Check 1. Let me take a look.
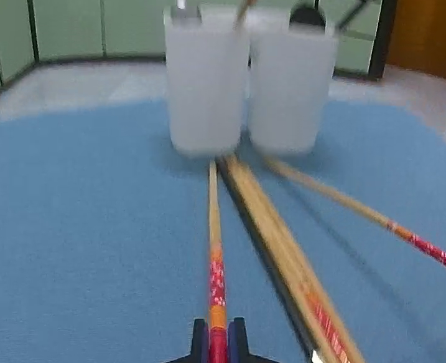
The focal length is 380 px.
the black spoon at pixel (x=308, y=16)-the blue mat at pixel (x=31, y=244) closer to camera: The blue mat
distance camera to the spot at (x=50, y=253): 24.0 cm
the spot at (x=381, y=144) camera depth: 39.9 cm
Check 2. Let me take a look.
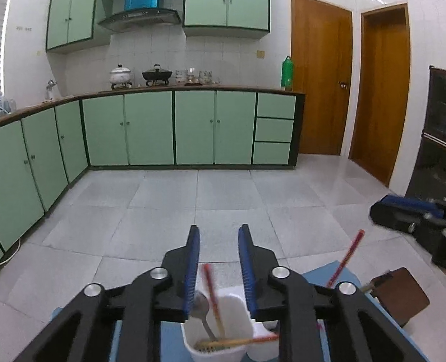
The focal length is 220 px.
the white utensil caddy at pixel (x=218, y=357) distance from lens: 16.8 cm
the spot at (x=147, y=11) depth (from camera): 144.0 cm
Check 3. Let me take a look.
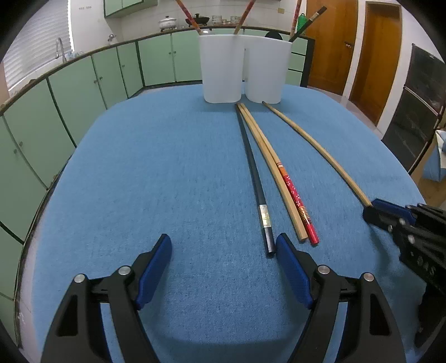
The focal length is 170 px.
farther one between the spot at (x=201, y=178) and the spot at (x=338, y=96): The spot at (x=338, y=96)
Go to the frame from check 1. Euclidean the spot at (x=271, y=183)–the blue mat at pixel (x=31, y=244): 19.7 cm
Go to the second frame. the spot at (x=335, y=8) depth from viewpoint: 180.2 cm
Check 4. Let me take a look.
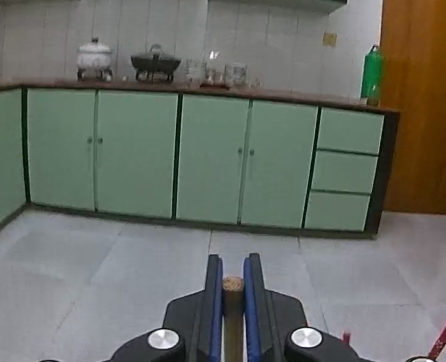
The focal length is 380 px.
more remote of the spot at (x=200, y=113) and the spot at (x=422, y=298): The spot at (x=200, y=113)
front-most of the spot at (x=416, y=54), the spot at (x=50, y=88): The spot at (x=50, y=88)
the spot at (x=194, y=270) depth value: 169.9 cm
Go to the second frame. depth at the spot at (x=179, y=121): 186.5 cm
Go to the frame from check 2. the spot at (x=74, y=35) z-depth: 143.5 cm
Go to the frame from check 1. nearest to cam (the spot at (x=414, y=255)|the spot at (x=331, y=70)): The spot at (x=414, y=255)
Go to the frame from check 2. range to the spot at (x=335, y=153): 270.2 cm
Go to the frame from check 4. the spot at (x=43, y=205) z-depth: 212.4 cm
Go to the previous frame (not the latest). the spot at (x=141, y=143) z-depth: 19.4 cm
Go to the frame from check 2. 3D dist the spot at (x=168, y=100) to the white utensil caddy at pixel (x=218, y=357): 188.0 cm
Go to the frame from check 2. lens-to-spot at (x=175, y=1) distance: 173.5 cm
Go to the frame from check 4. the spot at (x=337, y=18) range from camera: 223.4 cm
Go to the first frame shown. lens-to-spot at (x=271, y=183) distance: 32.1 cm
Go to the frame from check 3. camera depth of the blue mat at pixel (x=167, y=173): 16.2 cm
